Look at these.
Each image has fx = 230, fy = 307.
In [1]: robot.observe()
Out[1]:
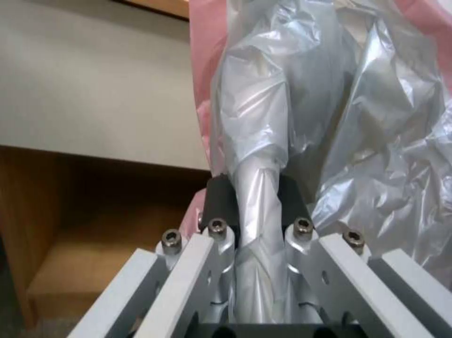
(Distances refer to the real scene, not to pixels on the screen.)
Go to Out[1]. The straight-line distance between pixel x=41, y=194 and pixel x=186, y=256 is 442 mm.
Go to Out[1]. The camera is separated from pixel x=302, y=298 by 96 mm.
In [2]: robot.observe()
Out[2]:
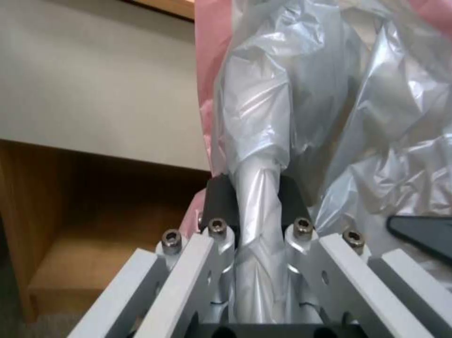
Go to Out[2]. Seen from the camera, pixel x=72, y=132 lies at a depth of 279 mm.
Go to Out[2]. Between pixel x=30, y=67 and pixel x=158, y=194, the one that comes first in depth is pixel x=30, y=67.
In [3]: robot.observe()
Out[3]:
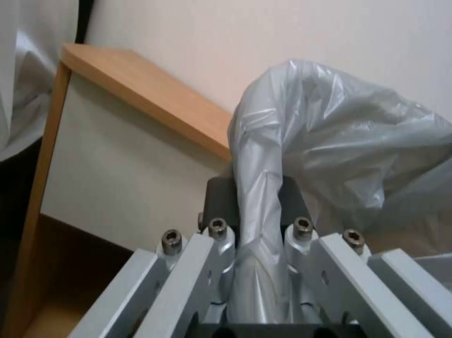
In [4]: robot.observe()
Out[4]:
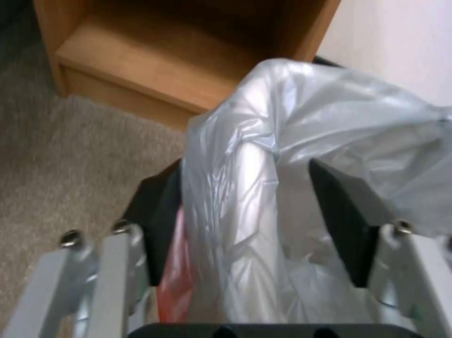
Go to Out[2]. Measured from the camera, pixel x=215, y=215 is 109 mm away.
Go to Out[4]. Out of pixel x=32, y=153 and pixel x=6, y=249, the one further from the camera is pixel x=32, y=153.
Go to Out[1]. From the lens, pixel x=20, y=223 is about 349 mm away.
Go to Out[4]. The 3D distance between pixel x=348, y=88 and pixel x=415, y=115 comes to 42 mm.
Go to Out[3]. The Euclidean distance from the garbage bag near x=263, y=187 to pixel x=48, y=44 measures 382 mm.
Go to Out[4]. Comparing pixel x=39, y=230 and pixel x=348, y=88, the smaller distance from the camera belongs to pixel x=348, y=88.
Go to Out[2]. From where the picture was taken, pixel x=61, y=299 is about 413 mm away.
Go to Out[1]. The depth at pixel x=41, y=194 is 396 mm.
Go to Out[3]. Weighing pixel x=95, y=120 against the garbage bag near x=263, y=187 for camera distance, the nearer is the garbage bag near x=263, y=187.
